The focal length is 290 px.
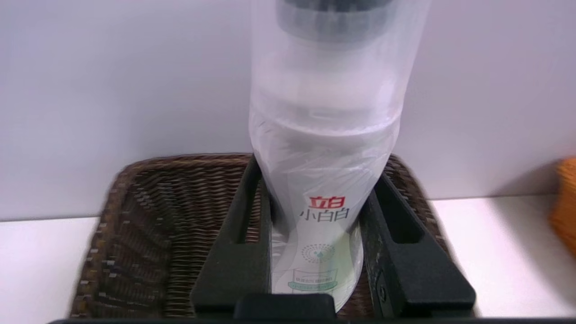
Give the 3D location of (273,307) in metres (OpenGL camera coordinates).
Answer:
(-0.004, -0.038, -0.076)

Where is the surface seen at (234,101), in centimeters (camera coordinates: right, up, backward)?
(-4.8, 5.6, -26.0)

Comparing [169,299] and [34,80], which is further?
[169,299]

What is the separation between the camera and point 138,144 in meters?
0.286

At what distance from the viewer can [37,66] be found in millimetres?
217

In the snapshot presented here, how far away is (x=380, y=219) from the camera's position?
0.358 ft

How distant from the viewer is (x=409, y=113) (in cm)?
29.5

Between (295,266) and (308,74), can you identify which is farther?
(295,266)

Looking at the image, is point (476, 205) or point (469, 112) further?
point (476, 205)

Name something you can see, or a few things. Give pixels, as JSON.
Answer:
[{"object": "clear-white bottle", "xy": [324, 126]}]

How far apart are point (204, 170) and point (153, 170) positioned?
50 mm

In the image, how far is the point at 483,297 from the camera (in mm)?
328

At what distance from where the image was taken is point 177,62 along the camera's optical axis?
0.746 ft

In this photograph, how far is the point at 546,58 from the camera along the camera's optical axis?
263 millimetres

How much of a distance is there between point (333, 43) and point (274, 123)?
33 mm

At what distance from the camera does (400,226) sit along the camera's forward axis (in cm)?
11.3

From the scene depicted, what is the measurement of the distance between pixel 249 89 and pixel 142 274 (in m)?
0.205

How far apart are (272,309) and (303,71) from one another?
6.9 cm
